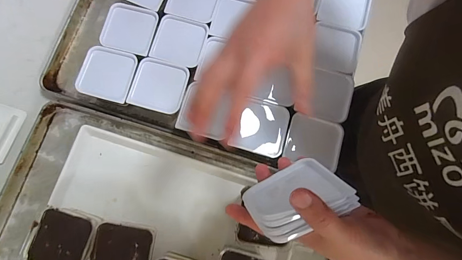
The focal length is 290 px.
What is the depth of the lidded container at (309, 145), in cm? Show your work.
Endpoints: (287, 135), (340, 150)
True size: about 10.0 cm
Size in pixels = sqrt((340 - 287)^2 + (150 - 135)^2) = 55 px
Depth = focal length * true size / size in pixels = 290 * 10.0 / 55 = 52.7 cm
